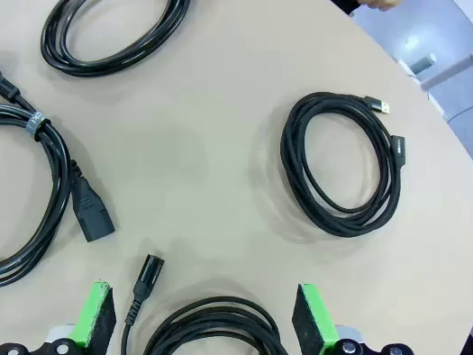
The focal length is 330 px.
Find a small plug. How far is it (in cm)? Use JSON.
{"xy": [96, 224], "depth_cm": 23.3}
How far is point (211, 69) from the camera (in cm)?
28.1
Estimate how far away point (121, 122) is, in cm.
26.1
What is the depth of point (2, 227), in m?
0.23
